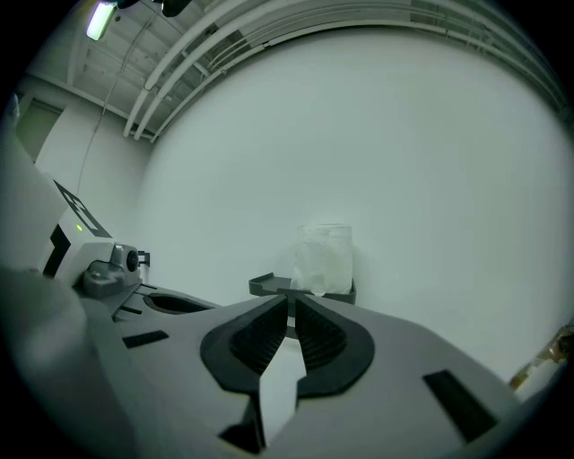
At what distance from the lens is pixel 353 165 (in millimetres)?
259

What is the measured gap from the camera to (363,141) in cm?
25.5

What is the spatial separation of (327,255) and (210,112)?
39.10 inches

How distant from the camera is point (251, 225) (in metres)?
0.339

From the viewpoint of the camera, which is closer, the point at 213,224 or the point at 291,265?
the point at 291,265

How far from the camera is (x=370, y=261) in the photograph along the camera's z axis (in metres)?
0.226

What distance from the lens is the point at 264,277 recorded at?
26.6cm

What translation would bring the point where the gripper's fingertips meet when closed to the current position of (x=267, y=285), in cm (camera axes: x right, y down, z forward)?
(-2.7, 4.4, 11.0)

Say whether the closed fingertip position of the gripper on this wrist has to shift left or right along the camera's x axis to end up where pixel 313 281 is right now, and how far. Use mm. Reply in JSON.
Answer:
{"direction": "right", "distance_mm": 39}

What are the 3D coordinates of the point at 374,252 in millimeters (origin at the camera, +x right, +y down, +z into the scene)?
(161, 45, 226)

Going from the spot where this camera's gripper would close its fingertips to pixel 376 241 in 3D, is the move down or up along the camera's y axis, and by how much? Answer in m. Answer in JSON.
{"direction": "up", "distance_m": 0.028}

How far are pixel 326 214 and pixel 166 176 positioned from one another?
3.409 ft

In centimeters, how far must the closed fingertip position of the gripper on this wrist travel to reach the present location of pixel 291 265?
18.1

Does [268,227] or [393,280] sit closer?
[393,280]

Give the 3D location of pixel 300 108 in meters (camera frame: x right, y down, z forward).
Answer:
(0.039, -0.370, 0.334)

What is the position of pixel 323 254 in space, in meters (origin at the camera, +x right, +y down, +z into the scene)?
(0.043, 0.032, 0.160)

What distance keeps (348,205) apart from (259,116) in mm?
437

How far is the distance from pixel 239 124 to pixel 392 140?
1.677ft

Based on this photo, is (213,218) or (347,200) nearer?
(347,200)

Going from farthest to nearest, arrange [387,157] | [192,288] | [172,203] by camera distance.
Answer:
[172,203] → [192,288] → [387,157]

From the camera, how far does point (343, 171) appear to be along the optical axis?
267mm

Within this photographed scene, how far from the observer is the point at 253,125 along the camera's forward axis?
1.306 ft

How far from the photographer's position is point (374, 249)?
22.6 cm

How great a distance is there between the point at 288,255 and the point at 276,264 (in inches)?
1.40

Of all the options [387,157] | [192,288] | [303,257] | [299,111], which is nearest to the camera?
[303,257]

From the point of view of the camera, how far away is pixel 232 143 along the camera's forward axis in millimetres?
423

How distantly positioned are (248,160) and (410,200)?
0.420 m
